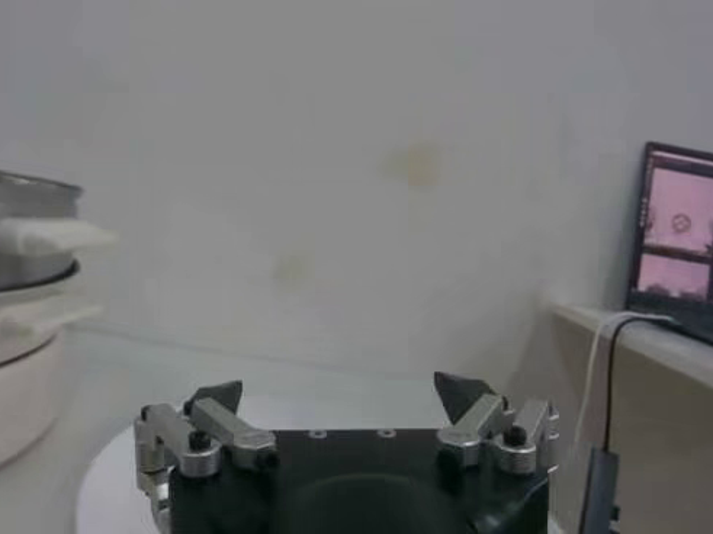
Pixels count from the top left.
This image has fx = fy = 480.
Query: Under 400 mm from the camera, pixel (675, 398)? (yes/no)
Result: no
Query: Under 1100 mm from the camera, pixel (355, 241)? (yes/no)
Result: yes
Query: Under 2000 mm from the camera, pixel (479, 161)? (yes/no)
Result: yes
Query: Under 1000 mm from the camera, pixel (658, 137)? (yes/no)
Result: yes
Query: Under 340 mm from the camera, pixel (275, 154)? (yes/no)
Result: no
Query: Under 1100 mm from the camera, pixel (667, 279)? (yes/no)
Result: yes
